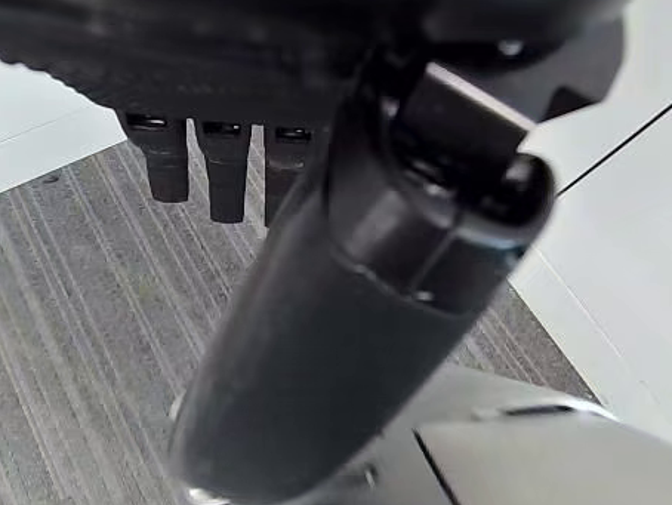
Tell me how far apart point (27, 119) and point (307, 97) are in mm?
689

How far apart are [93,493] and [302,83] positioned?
69.7 centimetres

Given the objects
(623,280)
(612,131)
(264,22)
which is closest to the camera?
(264,22)

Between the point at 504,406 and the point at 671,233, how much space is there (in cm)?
51.1

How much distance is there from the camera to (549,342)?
0.67m

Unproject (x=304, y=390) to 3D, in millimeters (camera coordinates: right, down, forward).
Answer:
(-5, 19, 64)

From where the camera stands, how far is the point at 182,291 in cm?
67.4

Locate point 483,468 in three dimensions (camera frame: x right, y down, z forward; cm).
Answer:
(2.6, 3.8, 8.3)

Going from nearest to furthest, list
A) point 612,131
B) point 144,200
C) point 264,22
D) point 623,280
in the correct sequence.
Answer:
point 264,22, point 612,131, point 623,280, point 144,200

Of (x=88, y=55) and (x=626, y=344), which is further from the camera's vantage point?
(x=626, y=344)

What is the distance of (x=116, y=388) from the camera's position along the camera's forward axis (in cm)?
62.5

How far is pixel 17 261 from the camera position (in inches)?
25.96

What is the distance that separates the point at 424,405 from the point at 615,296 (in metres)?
0.63

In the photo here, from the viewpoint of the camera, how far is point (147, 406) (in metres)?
0.62

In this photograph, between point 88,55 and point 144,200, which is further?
point 144,200

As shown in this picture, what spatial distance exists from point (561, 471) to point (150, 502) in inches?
25.57

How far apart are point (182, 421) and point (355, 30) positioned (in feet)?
0.24

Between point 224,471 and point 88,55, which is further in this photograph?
point 224,471

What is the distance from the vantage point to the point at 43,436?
59.7 centimetres

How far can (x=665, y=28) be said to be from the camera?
39.5cm

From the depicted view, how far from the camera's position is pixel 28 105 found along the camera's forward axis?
0.57m

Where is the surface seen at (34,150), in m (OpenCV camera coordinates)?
(-0.458, -0.155, 0.642)

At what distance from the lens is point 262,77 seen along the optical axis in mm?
62
